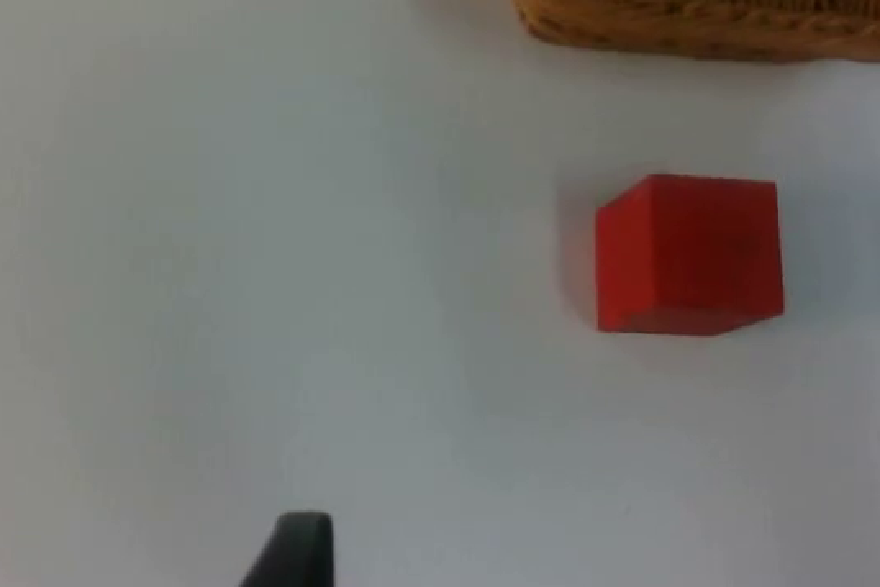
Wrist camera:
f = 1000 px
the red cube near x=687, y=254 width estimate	6.7cm
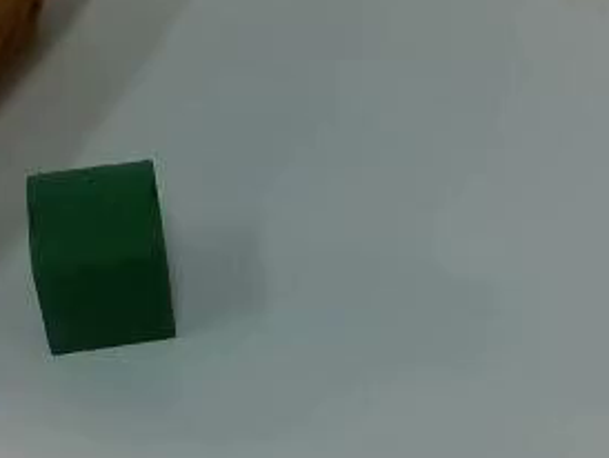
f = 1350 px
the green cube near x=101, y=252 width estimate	4.9cm
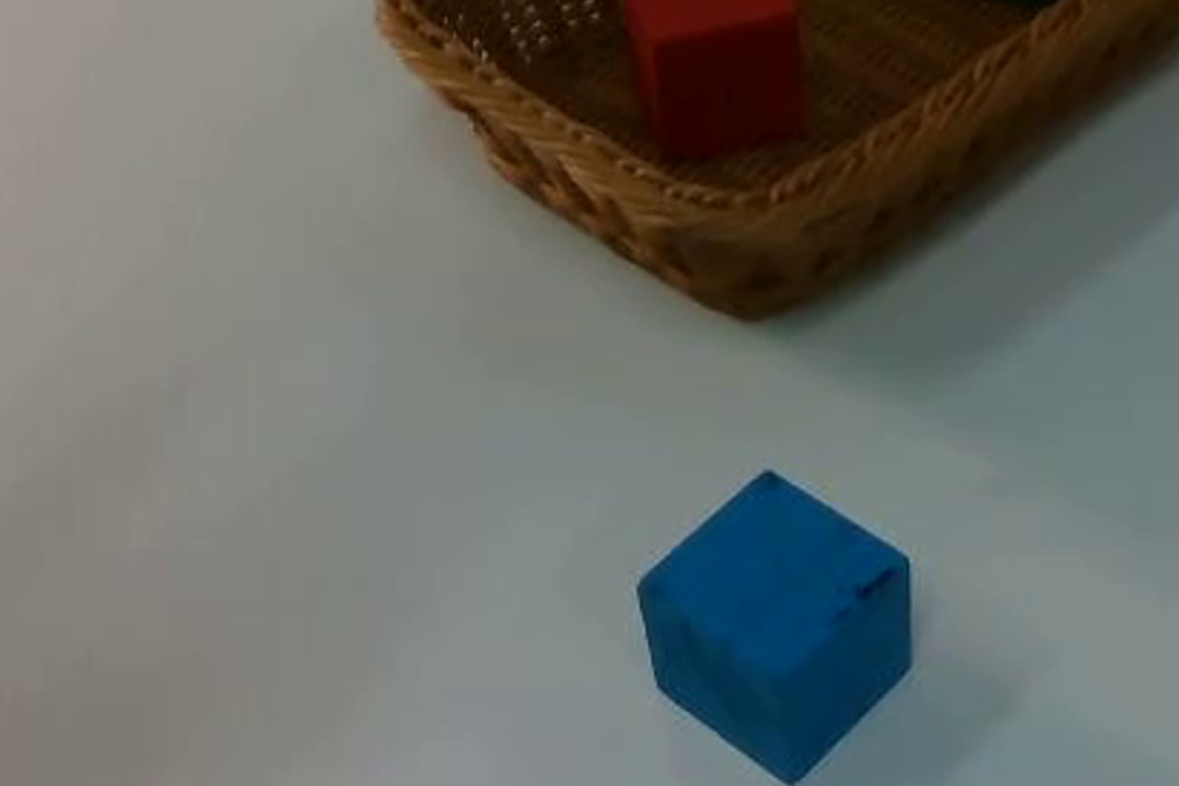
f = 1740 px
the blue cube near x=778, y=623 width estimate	6.7cm
